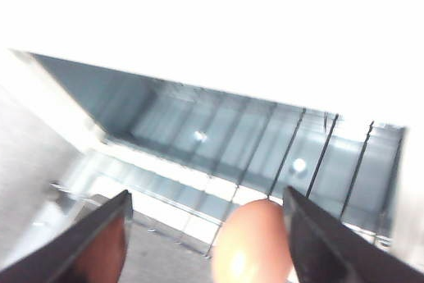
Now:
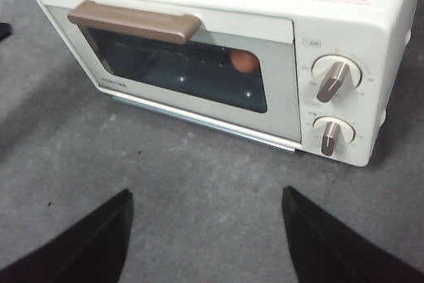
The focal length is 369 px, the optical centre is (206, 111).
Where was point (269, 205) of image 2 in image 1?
out of view
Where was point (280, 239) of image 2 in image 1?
out of view
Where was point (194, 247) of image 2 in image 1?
out of view
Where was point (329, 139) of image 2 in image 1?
out of view
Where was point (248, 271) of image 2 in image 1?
out of view
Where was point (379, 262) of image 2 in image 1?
on the gripper
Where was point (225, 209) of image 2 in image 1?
out of view
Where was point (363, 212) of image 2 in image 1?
out of view
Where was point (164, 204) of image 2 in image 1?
out of view
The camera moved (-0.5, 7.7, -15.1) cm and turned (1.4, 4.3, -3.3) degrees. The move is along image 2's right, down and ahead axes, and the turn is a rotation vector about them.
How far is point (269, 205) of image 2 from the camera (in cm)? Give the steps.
Same point in image 1: out of view, so can't triangulate
Estimated depth ≈ 38.9 cm
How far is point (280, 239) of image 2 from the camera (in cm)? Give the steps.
Same point in image 1: out of view, so can't triangulate
Estimated depth ≈ 36.5 cm
